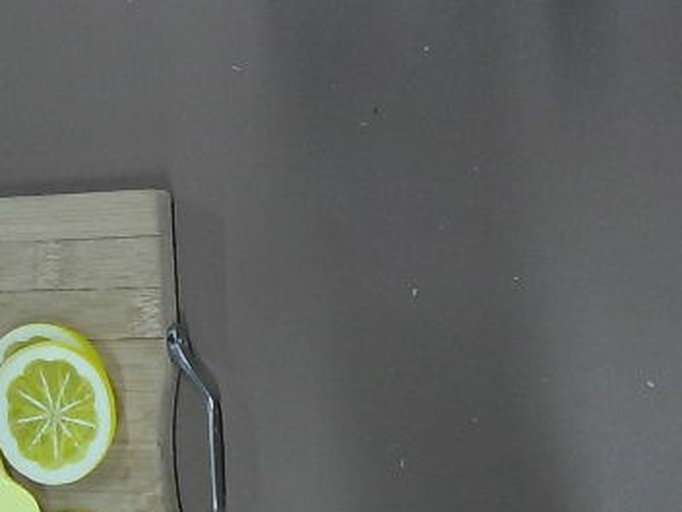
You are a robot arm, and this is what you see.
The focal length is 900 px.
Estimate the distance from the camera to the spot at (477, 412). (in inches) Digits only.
14.8

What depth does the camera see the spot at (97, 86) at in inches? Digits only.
16.3

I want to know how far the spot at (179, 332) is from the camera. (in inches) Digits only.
15.8

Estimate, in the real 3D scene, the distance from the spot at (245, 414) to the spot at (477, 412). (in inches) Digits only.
4.1

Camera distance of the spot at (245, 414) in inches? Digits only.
15.8

